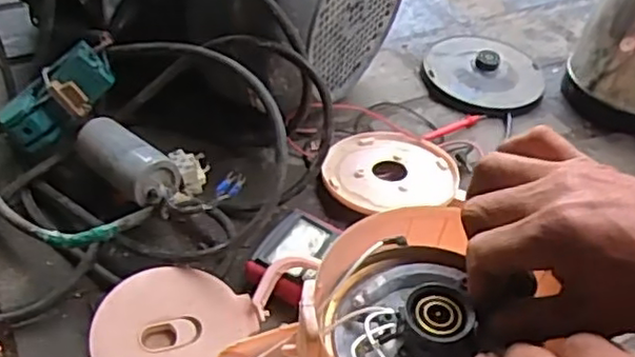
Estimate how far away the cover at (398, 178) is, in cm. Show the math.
Endpoints: (322, 181), (456, 162)
Real size ≈ 14.1 cm
Apparent size = √((456 − 322)² + (181 − 162)²) = 135 px
Focal length ≈ 670 px
Distance = focal length × real size / apparent size = 670 × 14.1 / 135 = 70.0 cm
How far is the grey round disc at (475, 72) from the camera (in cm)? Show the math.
Endpoints: (420, 67), (544, 85)
Real size ≈ 15.5 cm
Apparent size = √((544 − 420)² + (85 − 67)²) = 125 px
Distance = focal length × real size / apparent size = 670 × 15.5 / 125 = 83.1 cm
